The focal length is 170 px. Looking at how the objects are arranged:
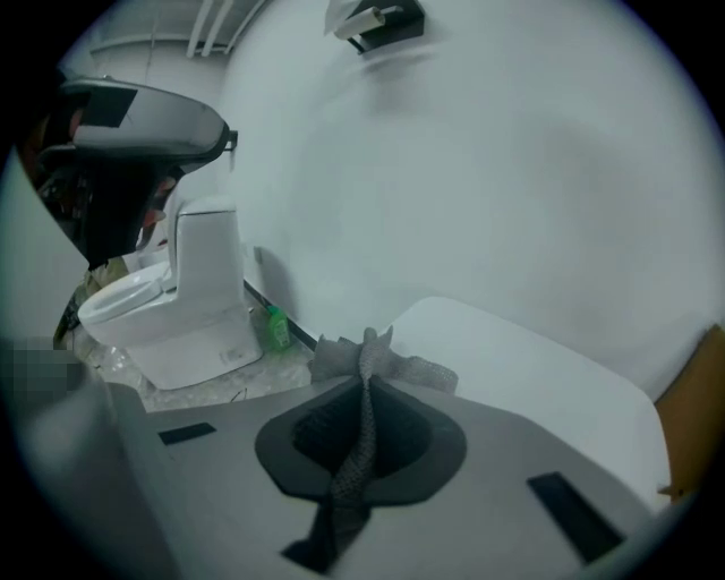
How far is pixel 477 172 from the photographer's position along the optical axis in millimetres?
216

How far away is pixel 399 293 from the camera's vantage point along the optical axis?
15.32 inches

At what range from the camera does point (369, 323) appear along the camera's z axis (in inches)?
18.78

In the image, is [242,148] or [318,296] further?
[242,148]

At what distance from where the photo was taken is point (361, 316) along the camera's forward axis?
0.487 meters

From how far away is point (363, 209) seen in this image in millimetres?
376

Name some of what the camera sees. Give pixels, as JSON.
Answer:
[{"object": "cloth", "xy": [420, 369]}]

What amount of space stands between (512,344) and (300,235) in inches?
23.73

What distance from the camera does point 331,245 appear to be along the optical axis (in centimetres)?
47.4

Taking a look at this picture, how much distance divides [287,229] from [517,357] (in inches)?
27.67

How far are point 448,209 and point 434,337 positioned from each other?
0.749ft

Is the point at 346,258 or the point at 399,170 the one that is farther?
the point at 346,258

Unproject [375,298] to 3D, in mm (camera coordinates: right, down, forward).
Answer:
(25, 24, 436)

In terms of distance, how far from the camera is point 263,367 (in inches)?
25.32

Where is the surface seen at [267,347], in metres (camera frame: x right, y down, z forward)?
(-0.473, 0.280, 0.740)

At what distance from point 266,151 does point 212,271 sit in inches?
21.18

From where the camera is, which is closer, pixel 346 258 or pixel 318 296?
pixel 346 258

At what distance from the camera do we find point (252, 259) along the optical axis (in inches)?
36.28
